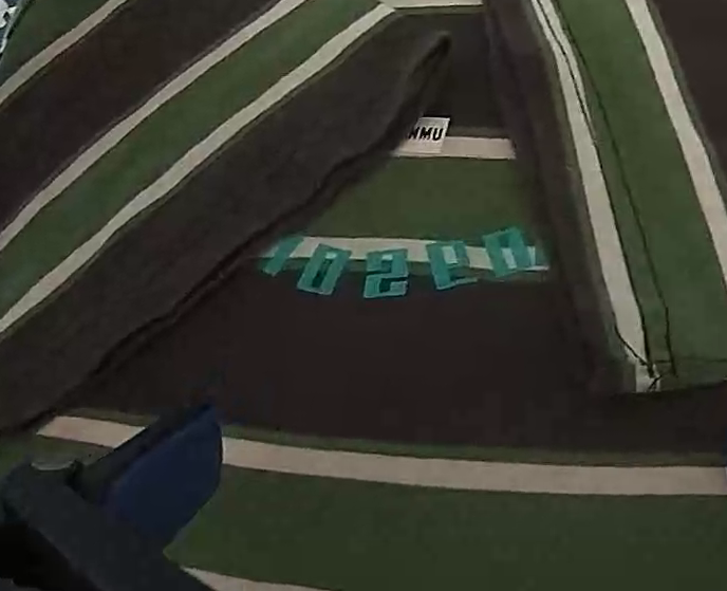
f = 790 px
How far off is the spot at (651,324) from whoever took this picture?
6.4 in.
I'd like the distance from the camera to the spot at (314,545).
6.5 in.
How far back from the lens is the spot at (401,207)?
7.8 in.
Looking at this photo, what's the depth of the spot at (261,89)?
8.4 in.
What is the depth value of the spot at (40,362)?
7.7 in.
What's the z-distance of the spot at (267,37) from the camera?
8.6 in.
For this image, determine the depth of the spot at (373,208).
7.9 in.
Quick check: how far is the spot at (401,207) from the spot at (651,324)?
2.7 in.
